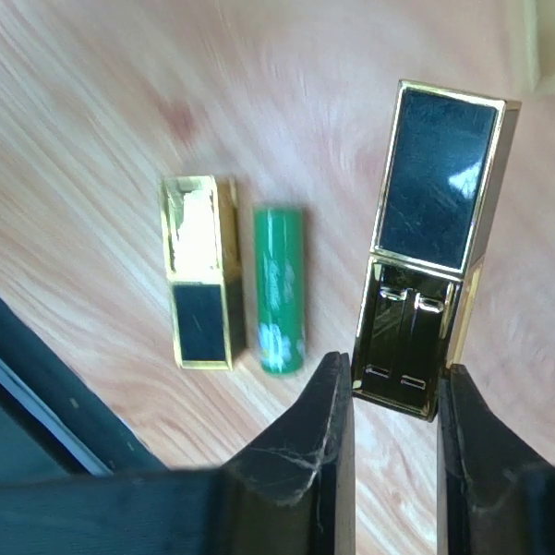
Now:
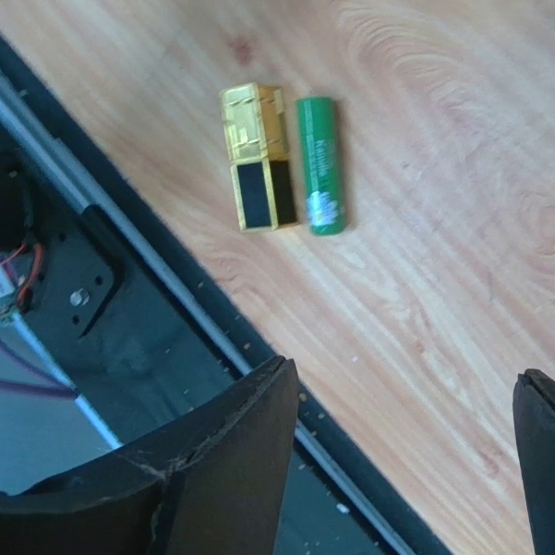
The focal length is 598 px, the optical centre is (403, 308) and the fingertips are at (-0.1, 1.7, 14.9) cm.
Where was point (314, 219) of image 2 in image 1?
[269, 354]
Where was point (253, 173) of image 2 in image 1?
[200, 293]
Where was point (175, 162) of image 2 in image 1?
[54, 250]
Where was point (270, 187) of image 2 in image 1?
[224, 317]
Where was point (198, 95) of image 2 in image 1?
[101, 166]
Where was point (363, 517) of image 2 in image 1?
out of view
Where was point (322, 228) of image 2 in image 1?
[279, 367]
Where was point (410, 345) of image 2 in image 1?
[385, 496]
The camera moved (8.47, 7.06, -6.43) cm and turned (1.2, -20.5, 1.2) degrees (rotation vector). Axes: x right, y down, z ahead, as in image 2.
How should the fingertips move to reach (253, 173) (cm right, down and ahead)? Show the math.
Same point in image 1: (200, 293)
Lens distortion: small
Corrected for the turn = (200, 293) rotated by (-1.2, 20.5, -1.2) degrees = (421, 308)
Shift in x = 421 - 253 = 168 px
Pixels from centre = 421 - 403 = 18 px
Depth = (focal length * move right - pixels from centre * move ahead) / shift = (598 * 8.47 - 18 * (-6.43)) / 168 = (5065.06 - (-115.74)) / 168 = 5180.8 / 168 = 30.8 cm
Right of the camera = (x - centre x) * depth / focal length = (253 - 403) * 30.8 / 598 = -7.7 cm
Down from the camera = (y - centre y) * depth / focal length = (173 - 308) * 30.8 / 598 = -7.0 cm
From the fingertips = (right, down, depth) - fingertips = (-7.7, -7.0, 30.8) - (-0.1, 1.7, 14.9) = (-7.6, -8.7, 15.9) cm
If I closed now, would that point be between the fingertips? no
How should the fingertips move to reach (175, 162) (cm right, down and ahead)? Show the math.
Same point in image 1: (54, 250)
Lens distortion: small
Corrected for the turn = (54, 250) rotated by (-1.2, 20.5, -1.2) degrees = (300, 273)
Shift in x = 300 - 175 = 125 px
Pixels from centre = 300 - 403 = -103 px
Depth = (focal length * move right - pixels from centre * move ahead) / shift = (598 * 8.47 - (-103) * (-6.43)) / 125 = (5065.06 - 662.29) / 125 = 4402.77 / 125 = 35.2 cm
Right of the camera ~ -13.6 cm
Down from the camera ~ -8.7 cm
From the fingertips = (right, down, depth) - fingertips = (-13.6, -8.7, 35.2) - (-0.1, 1.7, 14.9) = (-13.5, -10.4, 20.3) cm
If I closed now, would that point be between the fingertips? no
